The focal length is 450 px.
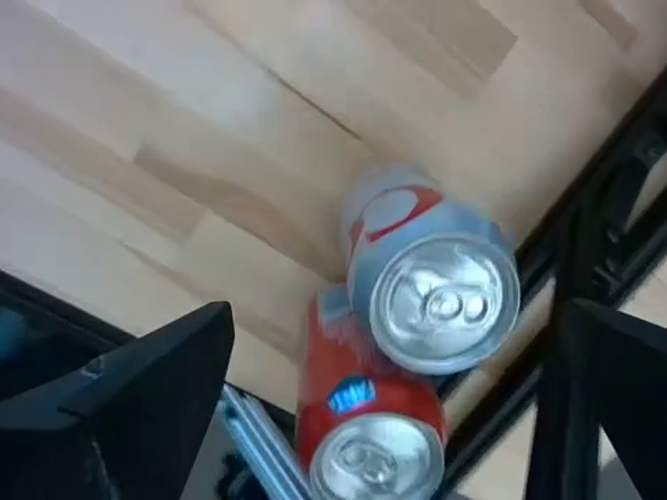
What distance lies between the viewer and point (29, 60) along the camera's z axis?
0.778 feet

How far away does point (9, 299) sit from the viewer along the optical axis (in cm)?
27.6

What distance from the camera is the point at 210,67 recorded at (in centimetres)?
24.1

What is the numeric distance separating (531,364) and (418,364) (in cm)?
16.5

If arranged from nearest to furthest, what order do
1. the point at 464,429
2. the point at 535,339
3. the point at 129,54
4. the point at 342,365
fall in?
1. the point at 342,365
2. the point at 129,54
3. the point at 535,339
4. the point at 464,429

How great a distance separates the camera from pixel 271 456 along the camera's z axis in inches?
11.05

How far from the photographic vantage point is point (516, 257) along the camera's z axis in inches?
11.06

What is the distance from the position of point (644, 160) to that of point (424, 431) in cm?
19.5

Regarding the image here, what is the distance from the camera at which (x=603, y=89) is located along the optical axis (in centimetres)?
24.9

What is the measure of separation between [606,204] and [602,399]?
0.582 ft

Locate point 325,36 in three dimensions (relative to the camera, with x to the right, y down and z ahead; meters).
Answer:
(-0.004, -0.112, 0.237)

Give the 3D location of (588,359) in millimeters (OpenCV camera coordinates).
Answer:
(59, 25, 100)

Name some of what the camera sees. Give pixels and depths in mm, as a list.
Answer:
- black frame rail (619, 181): 240 mm
- silver can (431, 289): 155 mm
- red can (364, 431): 173 mm

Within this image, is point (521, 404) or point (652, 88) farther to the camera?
point (521, 404)

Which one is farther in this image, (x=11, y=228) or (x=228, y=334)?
(x=11, y=228)

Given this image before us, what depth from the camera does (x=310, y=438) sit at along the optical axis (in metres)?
0.183

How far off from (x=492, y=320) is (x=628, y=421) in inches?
2.91

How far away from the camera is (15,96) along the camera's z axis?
0.243 metres
